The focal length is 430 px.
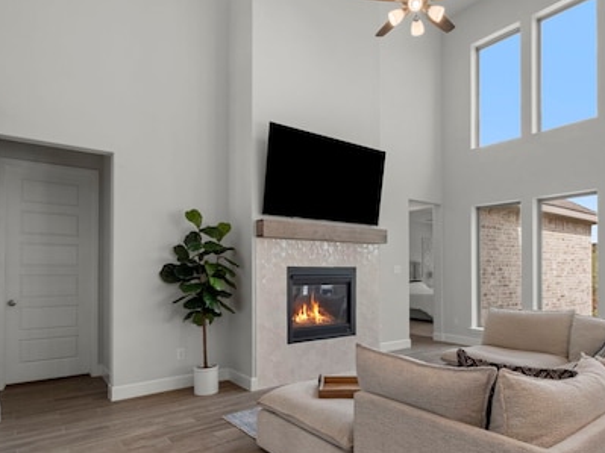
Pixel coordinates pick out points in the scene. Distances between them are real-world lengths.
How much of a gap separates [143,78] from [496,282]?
17.7ft

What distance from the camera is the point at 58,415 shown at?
12.4ft

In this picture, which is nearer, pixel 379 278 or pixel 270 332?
pixel 270 332

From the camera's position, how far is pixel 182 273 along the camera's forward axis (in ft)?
14.3

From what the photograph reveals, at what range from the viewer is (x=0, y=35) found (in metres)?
4.03

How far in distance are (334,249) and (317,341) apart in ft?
3.55

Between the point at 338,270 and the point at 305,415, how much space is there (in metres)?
2.67

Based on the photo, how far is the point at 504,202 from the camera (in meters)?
6.13

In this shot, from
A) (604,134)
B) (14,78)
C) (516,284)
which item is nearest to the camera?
(14,78)

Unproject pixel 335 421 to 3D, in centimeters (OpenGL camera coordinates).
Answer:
(19, -107, -227)

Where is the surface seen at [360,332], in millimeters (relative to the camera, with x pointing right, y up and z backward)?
(719, -1309, -5127)

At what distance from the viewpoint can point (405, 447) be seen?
1.78m

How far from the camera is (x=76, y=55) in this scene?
4335mm

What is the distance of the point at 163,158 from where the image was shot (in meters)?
4.65

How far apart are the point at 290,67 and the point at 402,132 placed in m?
2.50

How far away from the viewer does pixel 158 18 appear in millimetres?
4761

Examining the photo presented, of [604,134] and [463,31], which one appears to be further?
[463,31]

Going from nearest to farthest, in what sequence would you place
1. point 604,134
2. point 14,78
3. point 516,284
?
point 14,78 → point 604,134 → point 516,284

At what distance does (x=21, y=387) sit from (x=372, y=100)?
5129 mm

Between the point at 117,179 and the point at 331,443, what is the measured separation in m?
3.29

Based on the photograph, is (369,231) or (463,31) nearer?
(369,231)

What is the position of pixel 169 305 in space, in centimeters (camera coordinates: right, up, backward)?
(-135, -83, -453)

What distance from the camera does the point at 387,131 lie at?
6573 mm
